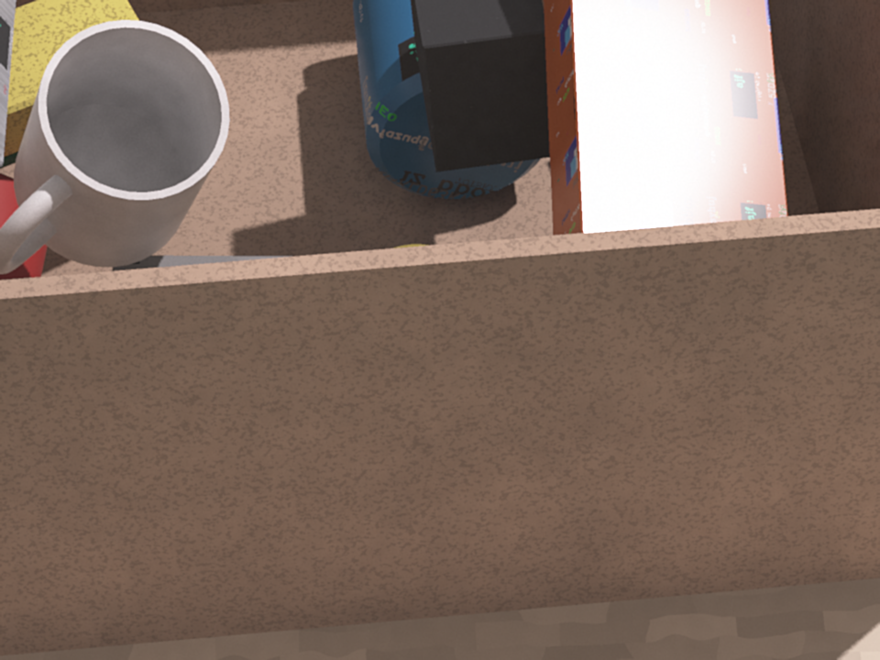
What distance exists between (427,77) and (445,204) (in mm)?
162

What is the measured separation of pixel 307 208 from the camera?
1094mm

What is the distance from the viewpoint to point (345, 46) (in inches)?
46.02

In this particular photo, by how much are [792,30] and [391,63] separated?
20.9 cm

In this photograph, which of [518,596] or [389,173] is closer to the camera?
[518,596]

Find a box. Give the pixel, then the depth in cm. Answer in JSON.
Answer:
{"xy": [483, 80], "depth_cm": 94.2}

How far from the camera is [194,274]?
77.5 centimetres

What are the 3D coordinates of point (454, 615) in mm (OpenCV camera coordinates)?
(6, 120, 943)

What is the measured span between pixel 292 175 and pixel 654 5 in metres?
0.268

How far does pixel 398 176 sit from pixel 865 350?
30.8 centimetres

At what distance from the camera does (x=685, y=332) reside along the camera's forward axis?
81.6 cm

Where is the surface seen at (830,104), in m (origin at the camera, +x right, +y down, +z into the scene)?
(0.181, -0.104, 1.043)

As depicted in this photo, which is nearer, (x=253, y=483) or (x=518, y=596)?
(x=253, y=483)

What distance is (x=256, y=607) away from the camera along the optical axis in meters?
0.925

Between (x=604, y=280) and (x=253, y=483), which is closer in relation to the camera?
(x=604, y=280)

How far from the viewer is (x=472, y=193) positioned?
108.6cm

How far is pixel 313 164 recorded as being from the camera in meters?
1.113

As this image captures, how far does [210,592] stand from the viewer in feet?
2.998
